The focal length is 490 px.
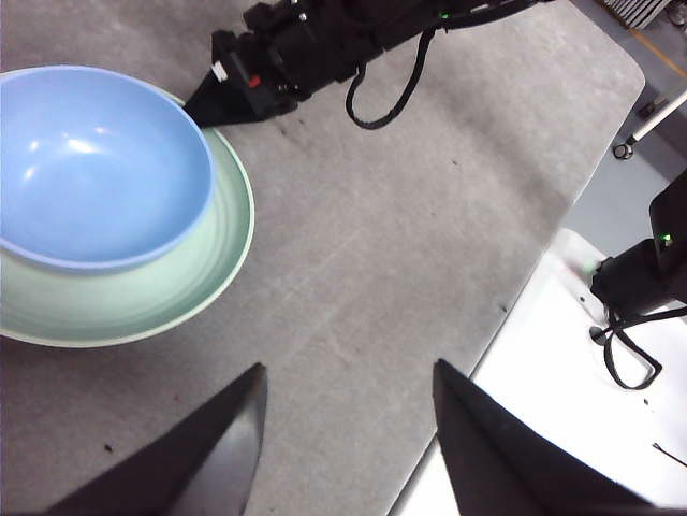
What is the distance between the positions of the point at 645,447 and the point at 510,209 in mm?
247

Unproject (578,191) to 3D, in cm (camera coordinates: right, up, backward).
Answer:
(26.2, 7.7, -56.8)

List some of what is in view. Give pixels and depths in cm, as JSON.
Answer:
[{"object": "blue bowl", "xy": [91, 162], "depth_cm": 31.2}]

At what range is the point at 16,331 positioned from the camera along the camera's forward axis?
244 millimetres

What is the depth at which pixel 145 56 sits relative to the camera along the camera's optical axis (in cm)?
40.5

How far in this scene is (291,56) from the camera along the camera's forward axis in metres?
0.33

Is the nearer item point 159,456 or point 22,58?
point 159,456

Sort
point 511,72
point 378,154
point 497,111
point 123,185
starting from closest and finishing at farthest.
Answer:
point 123,185 → point 378,154 → point 497,111 → point 511,72

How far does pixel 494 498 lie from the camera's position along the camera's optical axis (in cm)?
8.3

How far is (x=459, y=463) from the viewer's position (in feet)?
0.33

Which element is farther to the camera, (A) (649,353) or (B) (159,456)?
(A) (649,353)

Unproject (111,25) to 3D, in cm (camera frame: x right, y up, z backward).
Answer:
(-19.9, 19.4, -40.6)

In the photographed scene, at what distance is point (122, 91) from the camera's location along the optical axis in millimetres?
306

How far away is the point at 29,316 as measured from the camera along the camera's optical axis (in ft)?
0.85

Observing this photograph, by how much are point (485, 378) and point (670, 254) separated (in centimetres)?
19.1

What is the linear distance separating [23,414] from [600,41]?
89.9cm

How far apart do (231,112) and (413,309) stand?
0.673 feet

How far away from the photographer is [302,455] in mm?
310
